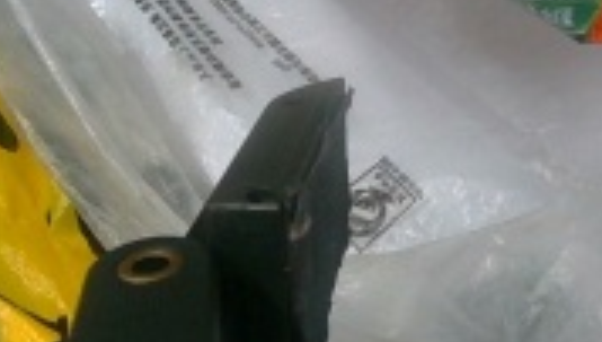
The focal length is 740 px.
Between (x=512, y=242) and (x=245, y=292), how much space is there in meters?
0.11

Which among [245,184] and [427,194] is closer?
[245,184]

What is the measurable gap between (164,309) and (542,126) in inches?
6.18

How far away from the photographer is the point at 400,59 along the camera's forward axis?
0.22 meters

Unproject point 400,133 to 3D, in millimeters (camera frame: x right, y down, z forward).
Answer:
(28, -11, 205)

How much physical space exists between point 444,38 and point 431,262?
0.257ft

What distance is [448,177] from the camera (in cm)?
19.6

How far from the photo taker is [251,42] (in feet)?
0.75

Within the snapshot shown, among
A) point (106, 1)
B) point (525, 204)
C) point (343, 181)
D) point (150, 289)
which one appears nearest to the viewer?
point (150, 289)

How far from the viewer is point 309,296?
82 mm

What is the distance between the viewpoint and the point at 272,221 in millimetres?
74

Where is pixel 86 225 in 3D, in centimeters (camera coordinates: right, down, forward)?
(-5.2, 1.3, 19.4)

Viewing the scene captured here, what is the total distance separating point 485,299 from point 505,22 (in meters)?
0.10

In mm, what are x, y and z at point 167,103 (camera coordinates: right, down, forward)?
(-37, -20, 219)

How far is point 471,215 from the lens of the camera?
0.622 feet

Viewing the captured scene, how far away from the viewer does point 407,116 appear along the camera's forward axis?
0.21 meters

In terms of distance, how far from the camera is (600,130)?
0.20 meters

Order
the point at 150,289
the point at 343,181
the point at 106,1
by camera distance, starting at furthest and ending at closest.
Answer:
the point at 106,1
the point at 343,181
the point at 150,289

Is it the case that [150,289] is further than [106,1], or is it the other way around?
[106,1]

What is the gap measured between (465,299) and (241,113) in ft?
0.28

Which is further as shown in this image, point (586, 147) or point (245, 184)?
point (586, 147)

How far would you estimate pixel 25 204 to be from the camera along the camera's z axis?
0.640 feet
